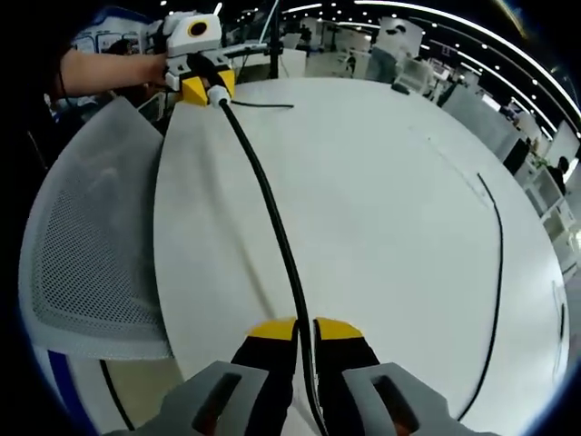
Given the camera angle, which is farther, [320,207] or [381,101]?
[381,101]

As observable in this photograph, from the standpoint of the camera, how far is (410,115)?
469 millimetres

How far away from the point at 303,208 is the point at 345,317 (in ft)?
0.422

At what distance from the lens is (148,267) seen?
186 mm

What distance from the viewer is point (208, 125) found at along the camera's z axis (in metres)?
0.338

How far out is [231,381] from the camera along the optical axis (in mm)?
46

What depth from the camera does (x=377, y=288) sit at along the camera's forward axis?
0.572ft

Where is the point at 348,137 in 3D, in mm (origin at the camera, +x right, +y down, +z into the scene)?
(94, -164, 326)

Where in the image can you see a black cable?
(277, 226)

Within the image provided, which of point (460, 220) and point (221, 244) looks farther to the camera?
point (460, 220)

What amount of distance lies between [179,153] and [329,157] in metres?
0.265

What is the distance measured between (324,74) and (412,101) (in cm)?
396.4

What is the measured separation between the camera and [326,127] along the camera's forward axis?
0.342 metres

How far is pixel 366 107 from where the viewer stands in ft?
1.446

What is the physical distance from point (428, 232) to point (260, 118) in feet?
1.215

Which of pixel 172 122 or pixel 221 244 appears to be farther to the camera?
pixel 172 122

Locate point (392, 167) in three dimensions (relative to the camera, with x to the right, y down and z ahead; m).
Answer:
(0.159, -0.097, 0.285)

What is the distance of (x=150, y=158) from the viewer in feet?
0.883

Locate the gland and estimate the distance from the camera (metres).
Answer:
(219, 94), 0.143 metres
